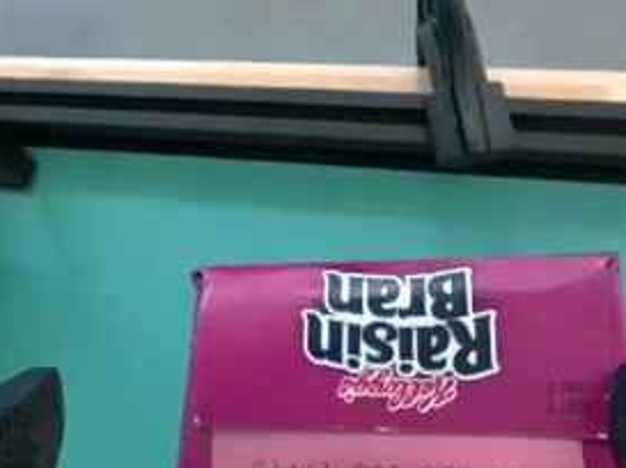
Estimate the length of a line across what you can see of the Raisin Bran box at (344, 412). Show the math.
Physical size ≈ 5.9 cm
Edge pixels: (184, 417), (608, 405)
Size in pixels = √((608 − 184)² + (417 − 405)²) = 424 px
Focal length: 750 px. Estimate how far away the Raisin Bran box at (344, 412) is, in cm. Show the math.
Distance = focal length × physical size / size in pixels = 750 × 5.9 / 424 = 10.4 cm
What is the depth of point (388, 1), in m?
1.179
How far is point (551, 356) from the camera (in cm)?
10.3
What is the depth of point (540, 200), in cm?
24.6
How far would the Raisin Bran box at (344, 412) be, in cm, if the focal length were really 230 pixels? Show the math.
Distance = focal length × physical size / size in pixels = 230 × 5.9 / 424 = 3.2 cm
